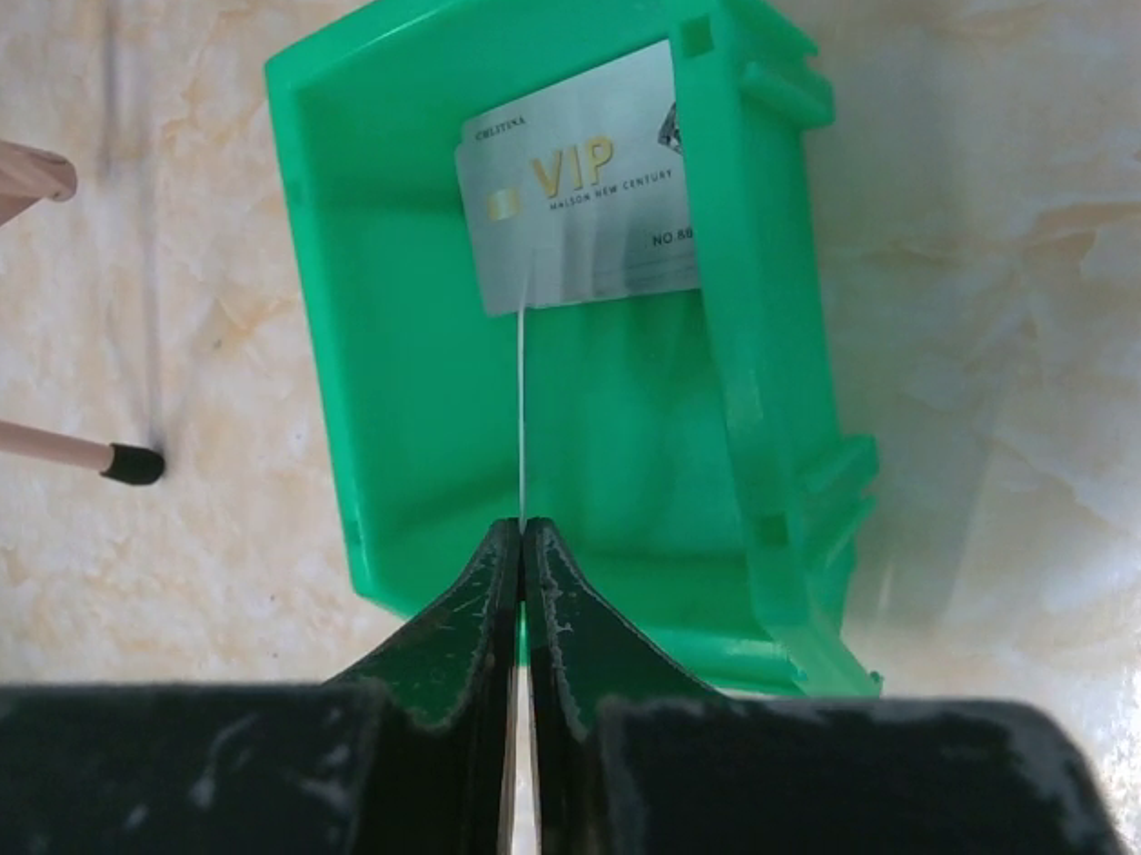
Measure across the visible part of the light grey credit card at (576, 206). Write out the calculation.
Physical size ≈ 6.1 cm
Edge pixels: (559, 82), (589, 299)
Size in pixels = √((589 − 559)² + (299 − 82)²) = 219 px
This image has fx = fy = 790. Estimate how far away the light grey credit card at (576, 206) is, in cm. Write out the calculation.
Distance from the camera = focal length × physical size / size in pixels = 790 × 6.1 / 219 = 22.0 cm
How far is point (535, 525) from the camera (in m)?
0.135
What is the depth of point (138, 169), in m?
0.373
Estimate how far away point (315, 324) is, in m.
0.204
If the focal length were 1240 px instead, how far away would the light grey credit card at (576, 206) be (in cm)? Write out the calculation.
Distance from the camera = focal length × physical size / size in pixels = 1240 × 6.1 / 219 = 34.5 cm
